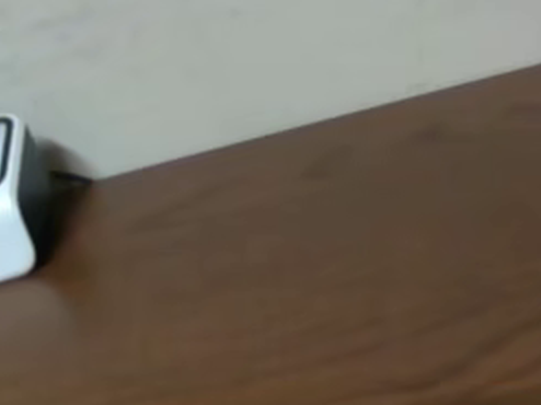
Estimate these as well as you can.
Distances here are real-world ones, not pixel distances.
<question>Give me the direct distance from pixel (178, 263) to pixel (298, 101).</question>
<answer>Approximately 19.3 centimetres.</answer>
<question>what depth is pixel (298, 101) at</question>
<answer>Looks like 59.1 centimetres.</answer>
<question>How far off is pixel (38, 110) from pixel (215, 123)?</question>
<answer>Around 14.7 centimetres, point to point.</answer>
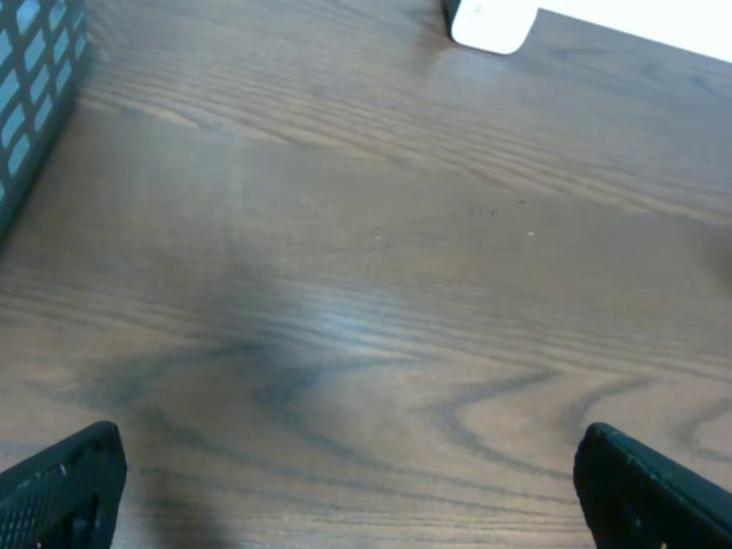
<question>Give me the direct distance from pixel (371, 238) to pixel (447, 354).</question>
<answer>Approximately 10.4 centimetres.</answer>
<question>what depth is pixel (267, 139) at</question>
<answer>Looks like 40.3 centimetres.</answer>
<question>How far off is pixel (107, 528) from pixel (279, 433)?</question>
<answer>Around 20.4 centimetres, point to point.</answer>
